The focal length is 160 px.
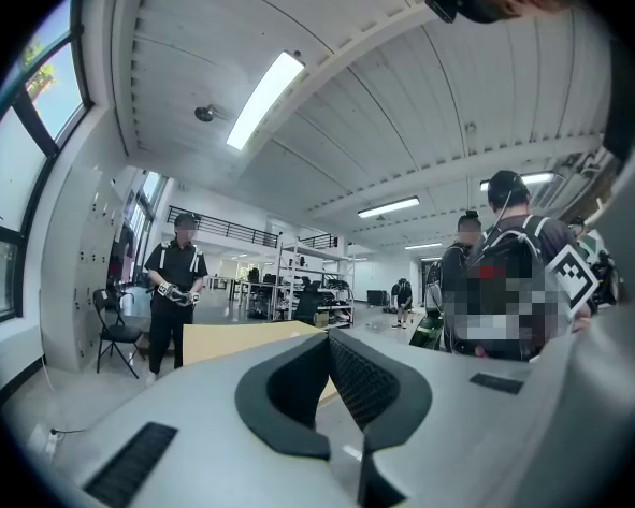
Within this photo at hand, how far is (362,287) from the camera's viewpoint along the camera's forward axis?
590.0 cm

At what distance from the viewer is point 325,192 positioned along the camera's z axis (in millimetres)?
3020

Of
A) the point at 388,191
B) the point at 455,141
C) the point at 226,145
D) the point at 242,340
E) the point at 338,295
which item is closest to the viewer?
the point at 242,340

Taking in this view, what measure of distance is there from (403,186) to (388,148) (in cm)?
72.0

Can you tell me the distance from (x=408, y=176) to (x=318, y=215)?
2065 mm

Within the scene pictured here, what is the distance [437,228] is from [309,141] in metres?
4.240

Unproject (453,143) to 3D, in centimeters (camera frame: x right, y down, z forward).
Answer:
(168.9, -139.2, 139.9)

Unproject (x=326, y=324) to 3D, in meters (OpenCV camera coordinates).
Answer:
(0.180, 1.560, 3.385)

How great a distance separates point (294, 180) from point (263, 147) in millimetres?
852

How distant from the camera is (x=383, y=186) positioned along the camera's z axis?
2501mm

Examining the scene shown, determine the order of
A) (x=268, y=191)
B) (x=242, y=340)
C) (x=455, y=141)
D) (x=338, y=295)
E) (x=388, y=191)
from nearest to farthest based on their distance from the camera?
(x=242, y=340) < (x=455, y=141) < (x=388, y=191) < (x=268, y=191) < (x=338, y=295)

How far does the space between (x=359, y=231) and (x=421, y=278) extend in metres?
2.837

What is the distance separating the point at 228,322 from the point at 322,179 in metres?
3.071

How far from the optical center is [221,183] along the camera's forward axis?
2.524 m

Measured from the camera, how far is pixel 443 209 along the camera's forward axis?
3041 mm

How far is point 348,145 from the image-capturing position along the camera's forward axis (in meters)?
1.834

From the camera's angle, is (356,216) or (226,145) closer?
(226,145)

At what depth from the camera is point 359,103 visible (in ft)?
4.077

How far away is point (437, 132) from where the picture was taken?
4.396ft

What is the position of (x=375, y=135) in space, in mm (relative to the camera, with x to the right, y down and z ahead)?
(682, -1420, 1615)

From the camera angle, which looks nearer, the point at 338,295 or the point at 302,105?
the point at 302,105

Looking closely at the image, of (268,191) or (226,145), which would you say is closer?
(226,145)

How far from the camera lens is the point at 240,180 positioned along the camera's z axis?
274.5 centimetres
